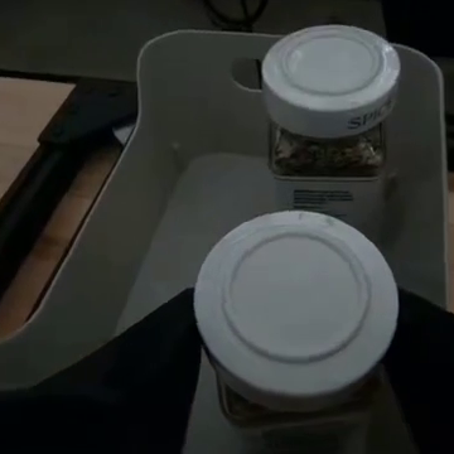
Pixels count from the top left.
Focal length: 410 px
Which side is the white bin at pixel (x=191, y=180) on compared to the white-lidded jar at pixel (x=331, y=64) in the image, right or left?

left

compared to the white-lidded jar at pixel (x=331, y=64), is the white bin at pixel (x=191, y=180) farther from or closer to the camera?

farther

Which vertical direction in the frame gets the white-lidded jar at pixel (x=331, y=64) over to the white bin at pixel (x=191, y=180)?

down

